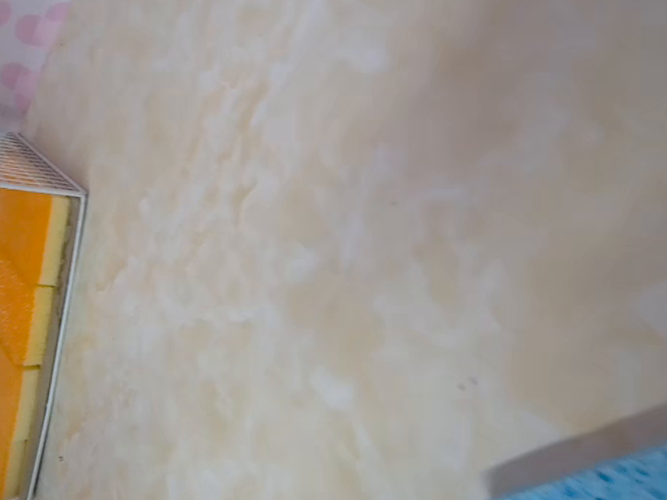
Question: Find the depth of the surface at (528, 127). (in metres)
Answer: 0.177

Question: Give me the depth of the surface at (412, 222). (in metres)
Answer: 0.201

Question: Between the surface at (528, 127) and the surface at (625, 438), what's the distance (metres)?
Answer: 0.097

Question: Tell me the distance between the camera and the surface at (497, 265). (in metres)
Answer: 0.179

